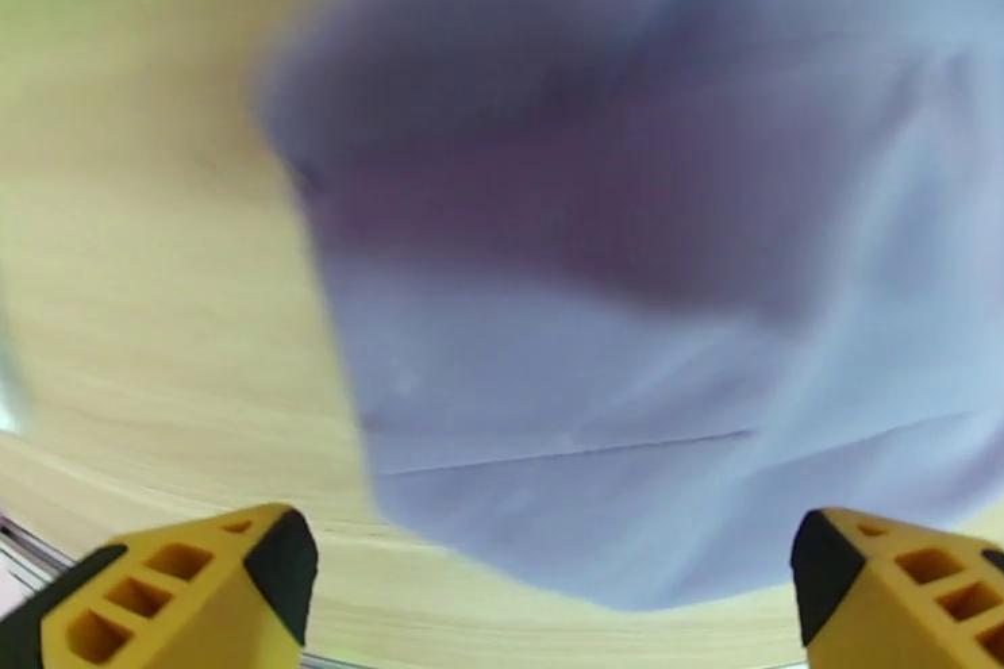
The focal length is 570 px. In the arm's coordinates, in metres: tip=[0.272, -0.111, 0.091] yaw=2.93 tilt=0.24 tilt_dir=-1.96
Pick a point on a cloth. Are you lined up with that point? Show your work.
Cloth: at (647, 253)
Spot straight below the gripper: (540, 363)
Gap right in the picture: about 0.031 m
Gap up in the picture: about 0.034 m
Picture right, in the arm's axes = (cos(yaw), sin(yaw)) = (cos(2.93), sin(2.93)) = (-0.978, 0.210)
Picture up, in the arm's axes = (-sin(yaw), cos(yaw)) = (-0.210, -0.978)
Move = gap right * picture right + gap up * picture up = 0.031 * (-0.978, 0.210) + 0.034 * (-0.210, -0.978) = (-0.037, -0.027) m
Goal = tip + move = (0.272, -0.111) + (-0.037, -0.027) = (0.235, -0.138) m
Length of the move = sqrt((-0.037)^2 + (-0.027)^2) = 0.046 m
Lined up (within 0.02 m)? 0.046 >= 0.02, so no
